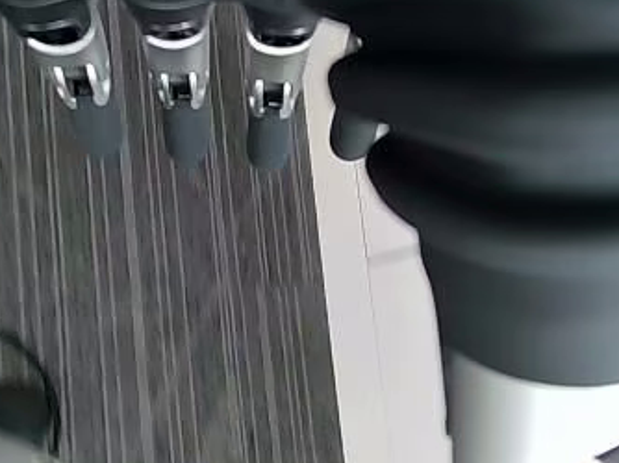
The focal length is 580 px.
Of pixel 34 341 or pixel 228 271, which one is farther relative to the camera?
pixel 228 271

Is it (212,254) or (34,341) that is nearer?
(34,341)

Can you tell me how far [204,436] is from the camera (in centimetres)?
64.6

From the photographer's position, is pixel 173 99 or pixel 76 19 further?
pixel 173 99

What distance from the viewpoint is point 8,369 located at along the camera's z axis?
55.4 centimetres

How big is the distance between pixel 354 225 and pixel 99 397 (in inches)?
14.72

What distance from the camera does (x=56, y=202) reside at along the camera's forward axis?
617 millimetres

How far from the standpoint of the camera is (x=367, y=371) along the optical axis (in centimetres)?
71.8

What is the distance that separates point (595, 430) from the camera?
69 mm

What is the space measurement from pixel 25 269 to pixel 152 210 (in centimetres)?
15.7

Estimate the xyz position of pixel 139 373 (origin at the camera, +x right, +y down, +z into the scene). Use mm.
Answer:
(-192, 160, 624)

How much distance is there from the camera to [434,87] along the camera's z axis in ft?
0.19

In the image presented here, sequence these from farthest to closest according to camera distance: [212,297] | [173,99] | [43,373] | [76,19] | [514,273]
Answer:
[212,297], [43,373], [173,99], [76,19], [514,273]

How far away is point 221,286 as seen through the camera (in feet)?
2.30

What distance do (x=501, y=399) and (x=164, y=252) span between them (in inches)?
24.89

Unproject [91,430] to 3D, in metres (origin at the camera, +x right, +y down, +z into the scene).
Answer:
(-0.232, 0.212, 0.582)

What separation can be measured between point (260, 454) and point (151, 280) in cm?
25.0

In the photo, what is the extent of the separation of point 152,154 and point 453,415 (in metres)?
0.66

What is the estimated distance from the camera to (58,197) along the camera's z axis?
0.62 metres

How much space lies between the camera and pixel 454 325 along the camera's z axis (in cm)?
7.0

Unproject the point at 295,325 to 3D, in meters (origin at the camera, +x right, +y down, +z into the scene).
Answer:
(-0.020, 0.125, 0.745)

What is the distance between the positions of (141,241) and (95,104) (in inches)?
21.02

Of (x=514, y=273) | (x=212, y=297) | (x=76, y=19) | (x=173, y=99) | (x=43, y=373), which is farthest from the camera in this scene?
(x=212, y=297)
